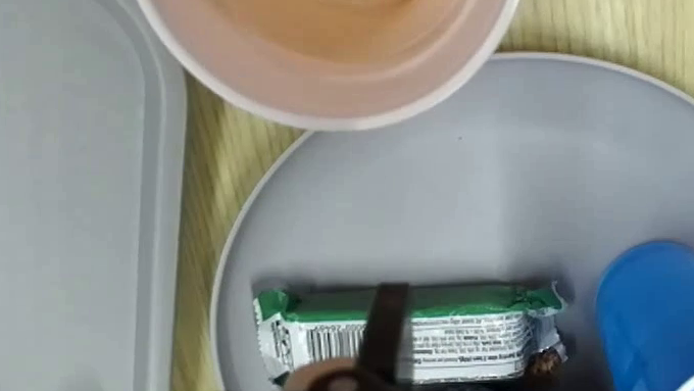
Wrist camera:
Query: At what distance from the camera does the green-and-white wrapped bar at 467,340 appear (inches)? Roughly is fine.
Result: I'd say 12 inches.
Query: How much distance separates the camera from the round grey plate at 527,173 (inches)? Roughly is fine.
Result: About 12 inches from the camera.
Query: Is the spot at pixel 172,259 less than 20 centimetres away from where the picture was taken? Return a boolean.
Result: False
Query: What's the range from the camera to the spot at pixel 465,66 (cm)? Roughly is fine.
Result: Maybe 18 centimetres.
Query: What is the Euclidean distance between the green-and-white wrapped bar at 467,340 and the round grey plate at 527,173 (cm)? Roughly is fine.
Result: I'd say 8 centimetres.
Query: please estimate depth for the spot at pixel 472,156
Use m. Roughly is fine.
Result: 0.31 metres, roughly.
